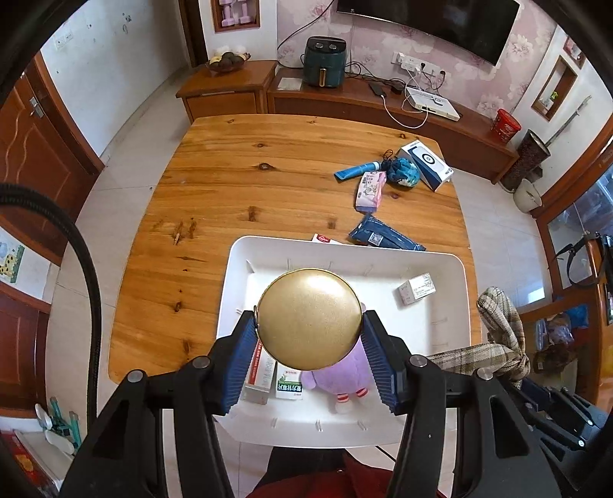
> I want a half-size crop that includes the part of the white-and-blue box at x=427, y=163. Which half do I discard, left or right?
left
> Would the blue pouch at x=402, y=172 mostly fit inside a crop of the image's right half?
yes
